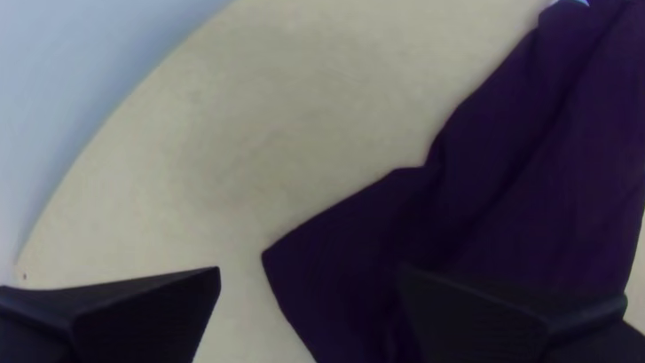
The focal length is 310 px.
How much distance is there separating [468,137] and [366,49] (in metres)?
0.104

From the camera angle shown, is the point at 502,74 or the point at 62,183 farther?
the point at 62,183

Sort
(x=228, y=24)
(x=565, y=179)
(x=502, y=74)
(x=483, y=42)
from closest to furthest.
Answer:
(x=565, y=179), (x=502, y=74), (x=483, y=42), (x=228, y=24)

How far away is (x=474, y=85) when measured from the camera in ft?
0.658

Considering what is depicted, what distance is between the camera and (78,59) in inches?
7.60

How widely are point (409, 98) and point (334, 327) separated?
0.156m

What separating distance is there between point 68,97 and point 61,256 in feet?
0.501

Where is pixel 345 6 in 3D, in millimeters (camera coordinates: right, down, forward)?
(21, -150, 232)

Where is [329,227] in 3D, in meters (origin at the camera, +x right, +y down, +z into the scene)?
(0.004, 0.026, 0.170)

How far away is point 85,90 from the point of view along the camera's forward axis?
0.717ft

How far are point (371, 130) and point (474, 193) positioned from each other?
0.079 meters

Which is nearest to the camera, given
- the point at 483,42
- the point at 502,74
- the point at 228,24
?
the point at 502,74

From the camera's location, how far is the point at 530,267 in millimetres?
139

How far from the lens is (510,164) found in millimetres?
163

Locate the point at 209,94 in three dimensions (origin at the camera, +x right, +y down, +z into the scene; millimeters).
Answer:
(-88, -70, 224)

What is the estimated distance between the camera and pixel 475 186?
0.524 feet

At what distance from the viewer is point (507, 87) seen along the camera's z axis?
0.178 m

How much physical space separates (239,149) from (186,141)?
0.047 m

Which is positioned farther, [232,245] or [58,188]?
[58,188]

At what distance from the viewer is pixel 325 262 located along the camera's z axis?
163 mm

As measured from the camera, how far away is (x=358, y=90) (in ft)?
0.685

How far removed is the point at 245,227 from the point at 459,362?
15.6 centimetres

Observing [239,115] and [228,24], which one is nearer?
[239,115]
